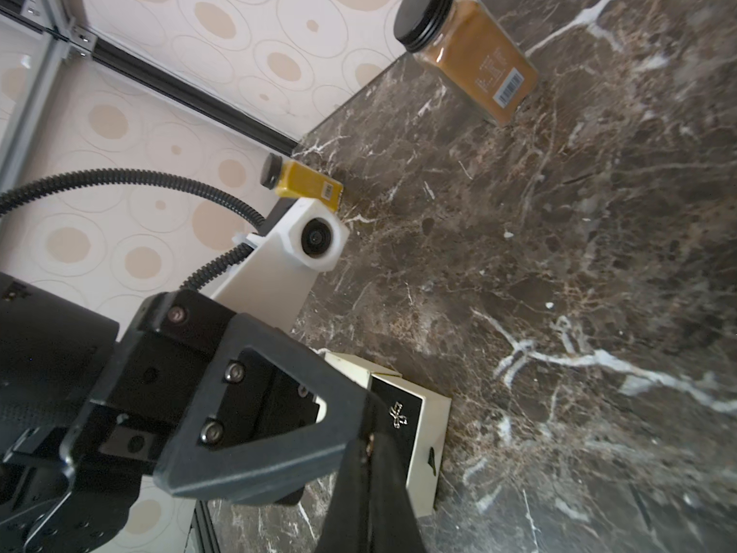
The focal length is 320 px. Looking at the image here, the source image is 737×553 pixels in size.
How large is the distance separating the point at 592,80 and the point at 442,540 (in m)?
0.304

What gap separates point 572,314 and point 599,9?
7.67 inches

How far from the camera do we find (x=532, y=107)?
0.790 feet

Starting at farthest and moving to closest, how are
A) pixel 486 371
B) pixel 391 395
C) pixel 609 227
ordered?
pixel 391 395 → pixel 486 371 → pixel 609 227

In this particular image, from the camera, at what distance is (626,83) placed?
0.191 meters

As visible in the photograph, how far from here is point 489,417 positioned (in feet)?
0.703

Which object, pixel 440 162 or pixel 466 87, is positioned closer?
pixel 466 87

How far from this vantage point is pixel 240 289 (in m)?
0.171

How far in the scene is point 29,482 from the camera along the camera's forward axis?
6.95 inches

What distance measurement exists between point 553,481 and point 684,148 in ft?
0.578

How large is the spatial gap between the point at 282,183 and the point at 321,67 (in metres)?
0.238

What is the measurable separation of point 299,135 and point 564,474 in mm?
740

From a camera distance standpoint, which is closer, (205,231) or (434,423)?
(434,423)

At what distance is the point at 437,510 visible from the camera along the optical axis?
0.230m

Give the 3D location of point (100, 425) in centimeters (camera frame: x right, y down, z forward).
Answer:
(-9.9, 5.1, 12.0)

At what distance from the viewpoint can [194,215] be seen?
0.682 m

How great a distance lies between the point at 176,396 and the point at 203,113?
2.311ft

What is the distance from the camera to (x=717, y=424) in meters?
0.134

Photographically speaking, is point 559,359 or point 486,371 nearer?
point 559,359

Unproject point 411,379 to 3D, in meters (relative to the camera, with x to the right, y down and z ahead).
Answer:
(0.037, 0.082, 0.278)

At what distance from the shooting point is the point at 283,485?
0.374ft

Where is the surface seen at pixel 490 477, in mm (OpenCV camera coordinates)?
(77, 118, 205)

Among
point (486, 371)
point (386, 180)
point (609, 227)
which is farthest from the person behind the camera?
point (386, 180)
